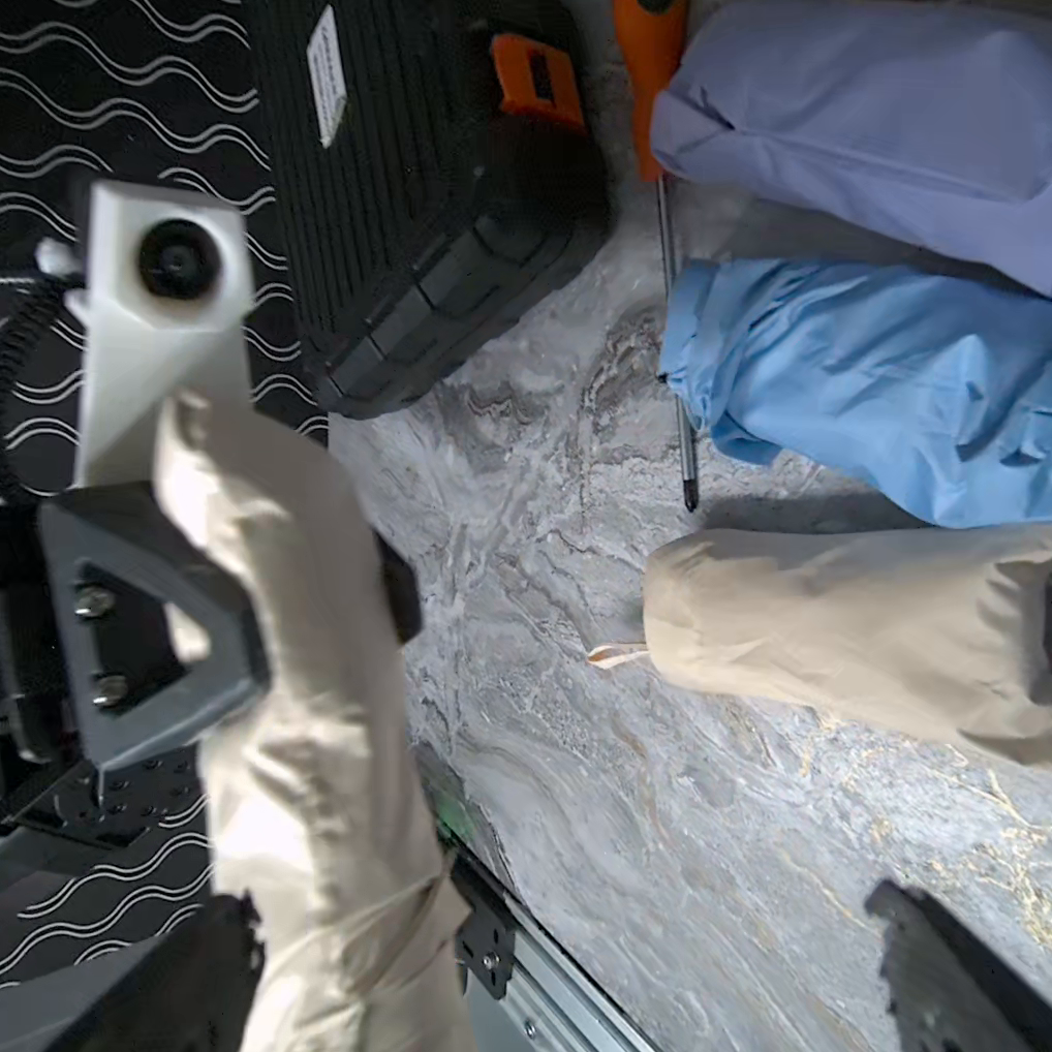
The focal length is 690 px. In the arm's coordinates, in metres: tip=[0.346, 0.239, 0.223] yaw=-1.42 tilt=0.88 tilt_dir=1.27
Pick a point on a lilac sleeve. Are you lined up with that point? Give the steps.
Lilac sleeve: pixel (953, 137)
Going straight down, the gripper lands at: (994, 674)
Error right in the picture ≈ -0.016 m
Error up in the picture ≈ 0.145 m
Picture right, in the arm's axes = (cos(yaw), sin(yaw)) = (cos(-1.42), sin(-1.42)) = (0.150, -0.989)
Picture up, in the arm's axes = (-sin(yaw), cos(yaw)) = (0.989, 0.150)
Move = error right · picture right + error up · picture up = -0.016 · (0.150, -0.989) + 0.145 · (0.989, 0.150) = (0.141, 0.038) m
New position = tip + move = (0.346, 0.239) + (0.141, 0.038) = (0.487, 0.277) m
Length of the move = √(0.141² + 0.038²) = 0.146 m
Lined up (within 0.02 m)? 0.146 ≥ 0.02, so no
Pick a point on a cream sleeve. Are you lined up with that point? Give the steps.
Cream sleeve: pixel (859, 629)
Going straight down, the gripper lands at: (994, 674)
Error right in the picture ≈ -0.041 m
Error up in the picture ≈ 0.006 m
Picture right, in the arm's axes = (cos(yaw), sin(yaw)) = (cos(-1.42), sin(-1.42)) = (0.150, -0.989)
Picture up, in the arm's axes = (-sin(yaw), cos(yaw)) = (0.989, 0.150)
Move = error right · picture right + error up · picture up = -0.041 · (0.150, -0.989) + 0.006 · (0.989, 0.150) = (0.000, 0.041) m
New position = tip + move = (0.346, 0.239) + (0.000, 0.041) = (0.346, 0.280) m
Length of the move = √(0.000² + 0.041²) = 0.041 m
Lined up (within 0.02 m)? 0.041 ≥ 0.02, so no
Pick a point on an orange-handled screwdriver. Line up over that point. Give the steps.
Orange-handled screwdriver: pixel (647, 0)
Going straight down, the gripper lands at: (994, 674)
Error right in the picture ≈ -0.154 m
Error up in the picture ≈ 0.244 m
Picture right, in the arm's axes = (cos(yaw), sin(yaw)) = (cos(-1.42), sin(-1.42)) = (0.150, -0.989)
Picture up, in the arm's axes = (-sin(yaw), cos(yaw)) = (0.989, 0.150)
Move = error right · picture right + error up · picture up = -0.154 · (0.150, -0.989) + 0.244 · (0.989, 0.150) = (0.218, 0.189) m
New position = tip + move = (0.346, 0.239) + (0.218, 0.189) = (0.564, 0.428) m
Length of the move = √(0.218² + 0.189²) = 0.289 m
Already lined up (within 0.02 m)? 0.289 ≥ 0.02, so no
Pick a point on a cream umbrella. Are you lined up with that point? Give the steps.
Cream umbrella: pixel (308, 748)
Going straight down, the gripper lands at: (994, 674)
Error right in the picture ≈ -0.074 m
Error up in the picture ≈ 0.004 m
Picture right, in the arm's axes = (cos(yaw), sin(yaw)) = (cos(-1.42), sin(-1.42)) = (0.150, -0.989)
Picture up, in the arm's axes = (-sin(yaw), cos(yaw)) = (0.989, 0.150)
Move = error right · picture right + error up · picture up = -0.074 · (0.150, -0.989) + 0.004 · (0.989, 0.150) = (-0.007, 0.074) m
New position = tip + move = (0.346, 0.239) + (-0.007, 0.074) = (0.339, 0.313) m
Length of the move = √((-0.007)² + 0.074²) = 0.074 m
Lined up (within 0.02 m)? 0.074 ≥ 0.02, so no
